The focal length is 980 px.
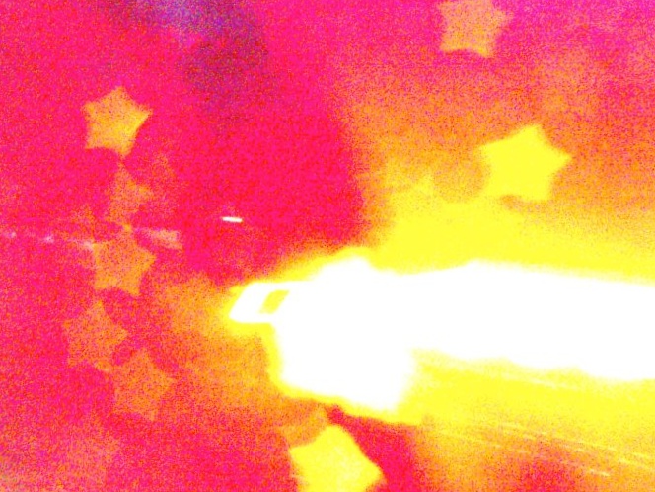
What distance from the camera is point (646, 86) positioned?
7.77 feet

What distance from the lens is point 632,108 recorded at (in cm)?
235

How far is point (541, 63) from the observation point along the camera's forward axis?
8.48 ft

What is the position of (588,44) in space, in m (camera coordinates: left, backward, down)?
(-0.62, -2.45, -0.47)

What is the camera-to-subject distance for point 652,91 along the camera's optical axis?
7.79 feet

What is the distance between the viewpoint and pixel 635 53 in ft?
7.93

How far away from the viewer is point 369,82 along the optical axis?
2.97 meters

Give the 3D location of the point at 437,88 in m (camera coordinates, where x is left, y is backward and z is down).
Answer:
(-0.34, -3.20, -0.49)

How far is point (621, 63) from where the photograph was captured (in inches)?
94.5

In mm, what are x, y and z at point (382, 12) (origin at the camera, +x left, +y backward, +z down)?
(-135, -2491, -574)

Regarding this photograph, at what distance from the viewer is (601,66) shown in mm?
2503

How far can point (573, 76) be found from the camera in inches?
97.9
